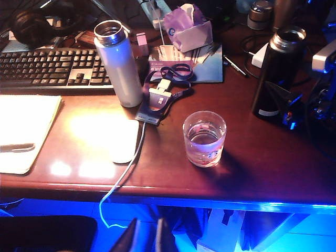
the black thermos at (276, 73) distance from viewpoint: 17 in
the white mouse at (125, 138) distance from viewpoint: 21 in
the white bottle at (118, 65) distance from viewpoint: 19 in
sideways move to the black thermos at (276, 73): right by 8 in
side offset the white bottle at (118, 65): left by 4 in
